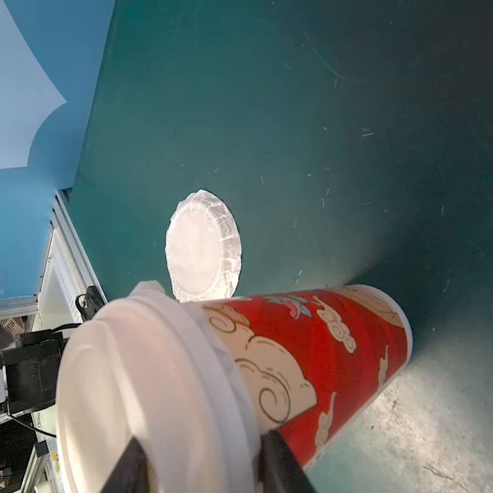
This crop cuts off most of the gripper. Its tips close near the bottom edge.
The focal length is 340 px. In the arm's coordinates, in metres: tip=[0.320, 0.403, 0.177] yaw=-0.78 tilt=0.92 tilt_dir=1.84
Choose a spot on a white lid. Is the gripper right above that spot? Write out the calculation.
White lid: at (121, 390)
Where the gripper would land: (392, 355)
Error right in the image ≈ -0.008 m
Error up in the image ≈ 0.022 m (measured parallel to the ground, though from here the point appears below the landing spot)
Image right, in the arm's axes = (cos(yaw), sin(yaw)) = (cos(-0.78), sin(-0.78)) = (0.711, -0.703)
Image up, in the arm's axes = (-sin(yaw), cos(yaw)) = (0.703, 0.711)
Move = error right · image right + error up · image up = -0.008 · (0.711, -0.703) + 0.022 · (0.703, 0.711) = (0.010, 0.021) m
Target = tip + move = (0.320, 0.403) + (0.010, 0.021) = (0.330, 0.424) m
Distance to move = √(0.010² + 0.021²) = 0.023 m
Lined up (within 0.02 m)? 0.023 ≥ 0.02, so no
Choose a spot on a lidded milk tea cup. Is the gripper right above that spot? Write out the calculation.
Lidded milk tea cup: at (331, 356)
Where the gripper would land: (392, 355)
Error right in the image ≈ 0.009 m (measured parallel to the ground, though from here the point appears left of the landing spot)
Error up in the image ≈ 0.018 m
Image right, in the arm's axes = (cos(yaw), sin(yaw)) = (cos(-0.78), sin(-0.78)) = (0.711, -0.703)
Image up, in the arm's axes = (-sin(yaw), cos(yaw)) = (0.703, 0.711)
Move = error right · image right + error up · image up = 0.009 · (0.711, -0.703) + 0.018 · (0.703, 0.711) = (0.019, 0.006) m
Target = tip + move = (0.320, 0.403) + (0.019, 0.006) = (0.339, 0.409) m
Distance to move = √(0.019² + 0.006²) = 0.01992 m
Lined up (within 0.02 m)? 0.01992 < 0.02, so yes
